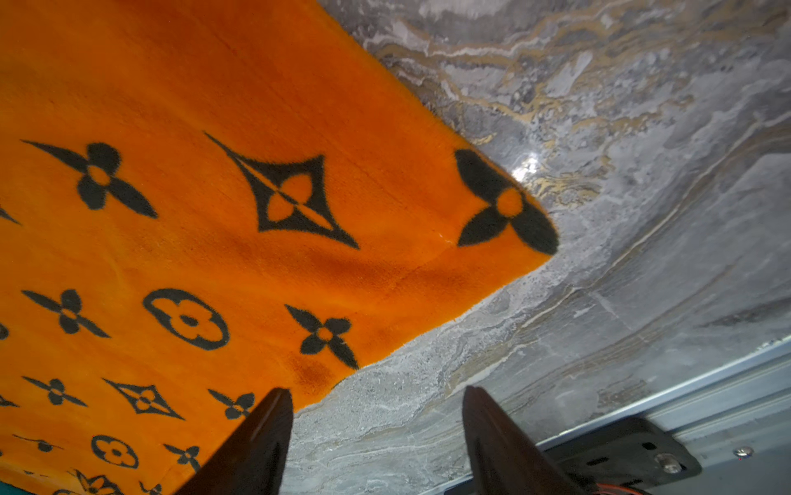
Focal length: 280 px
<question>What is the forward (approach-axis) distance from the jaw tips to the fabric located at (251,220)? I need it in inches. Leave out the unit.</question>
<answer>2.9</answer>
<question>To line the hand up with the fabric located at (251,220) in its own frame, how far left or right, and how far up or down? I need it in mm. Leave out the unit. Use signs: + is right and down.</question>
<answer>-71, -34</answer>
